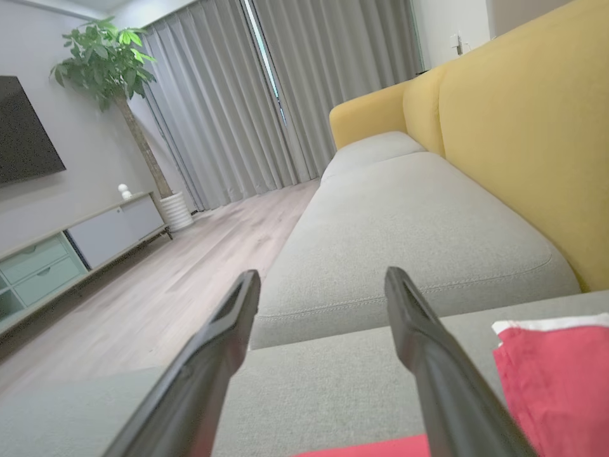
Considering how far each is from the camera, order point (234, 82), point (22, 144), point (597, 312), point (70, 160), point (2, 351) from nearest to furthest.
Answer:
point (597, 312)
point (2, 351)
point (22, 144)
point (70, 160)
point (234, 82)

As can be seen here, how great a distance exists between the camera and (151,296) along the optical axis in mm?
1788

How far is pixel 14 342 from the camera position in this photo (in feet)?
5.988

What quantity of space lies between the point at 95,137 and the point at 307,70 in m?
2.108

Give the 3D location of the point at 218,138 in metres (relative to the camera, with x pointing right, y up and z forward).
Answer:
(-0.979, 1.034, 3.731)

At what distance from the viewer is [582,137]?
0.412m

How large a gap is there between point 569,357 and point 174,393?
0.811 ft

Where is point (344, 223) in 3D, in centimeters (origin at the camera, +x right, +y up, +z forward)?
(9.8, 1.3, 76.5)

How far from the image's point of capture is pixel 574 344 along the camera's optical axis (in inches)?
7.71

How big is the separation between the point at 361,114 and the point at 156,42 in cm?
247.5

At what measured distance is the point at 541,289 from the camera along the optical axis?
0.431 m

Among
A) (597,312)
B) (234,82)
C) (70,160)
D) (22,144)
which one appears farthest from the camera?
(234,82)

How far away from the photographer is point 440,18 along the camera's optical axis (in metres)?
2.098

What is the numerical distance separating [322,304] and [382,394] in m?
0.260

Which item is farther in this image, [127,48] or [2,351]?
[127,48]

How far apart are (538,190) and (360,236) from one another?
0.336 m

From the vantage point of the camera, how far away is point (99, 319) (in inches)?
68.25

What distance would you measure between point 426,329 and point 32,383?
5.947 ft

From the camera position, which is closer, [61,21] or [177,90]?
[61,21]

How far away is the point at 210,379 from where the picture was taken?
2.75 inches

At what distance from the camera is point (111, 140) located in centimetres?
307.7

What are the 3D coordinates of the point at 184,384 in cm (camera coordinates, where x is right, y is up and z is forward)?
(-2.6, -3.4, 6.5)
